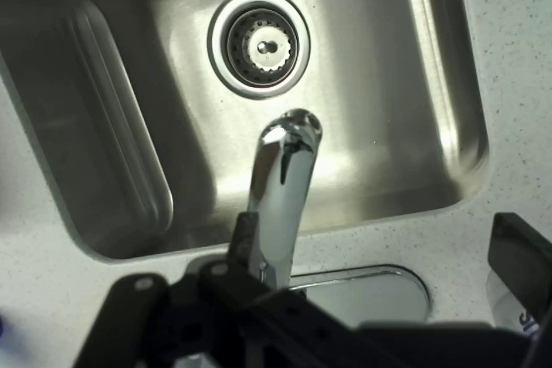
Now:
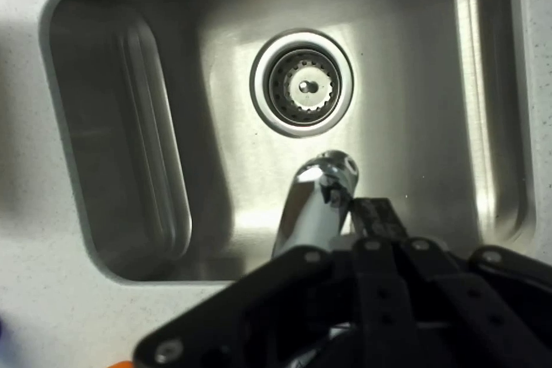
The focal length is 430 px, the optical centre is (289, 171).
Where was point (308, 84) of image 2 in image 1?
[266, 44]
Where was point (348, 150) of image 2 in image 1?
[313, 105]
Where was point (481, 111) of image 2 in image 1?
[435, 49]
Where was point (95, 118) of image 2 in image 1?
[56, 106]
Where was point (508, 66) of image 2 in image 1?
[455, 0]
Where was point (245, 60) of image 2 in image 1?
[201, 28]
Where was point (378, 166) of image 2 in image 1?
[343, 117]
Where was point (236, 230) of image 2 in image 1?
[218, 198]
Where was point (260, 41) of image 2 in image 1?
[212, 7]
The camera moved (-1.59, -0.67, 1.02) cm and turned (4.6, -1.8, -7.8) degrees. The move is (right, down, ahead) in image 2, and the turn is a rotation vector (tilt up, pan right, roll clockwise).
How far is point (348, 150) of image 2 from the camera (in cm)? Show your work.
Match in image 1: (313, 105)
Lens distortion: small
Corrected for the turn = (313, 105) rotated by (-4.6, 1.8, 7.8) degrees = (333, 145)
Disparity in x = 333 - 348 = -15 px
Pixels from centre = 333 - 289 = 44 px
Depth = (focal length * move right - pixels from centre * move ahead) / disparity = (430 * (-1.59) - 44 * 1.02) / (-15) = (-683.7 - 44.88) / (-15) = -728.58 / (-15) = 48.6 cm
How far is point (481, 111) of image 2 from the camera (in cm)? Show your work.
Match in image 1: (435, 49)
Lens distortion: small
Corrected for the turn = (435, 49) rotated by (-4.6, 1.8, 7.8) degrees = (460, 106)
Disparity in x = 460 - 481 = -21 px
Pixels from centre = 460 - 289 = 171 px
Depth = (focal length * move right - pixels from centre * move ahead) / disparity = (430 * (-1.59) - 171 * 1.02) / (-21) = (-683.7 - 174.42) / (-21) = -858.12 / (-21) = 40.9 cm
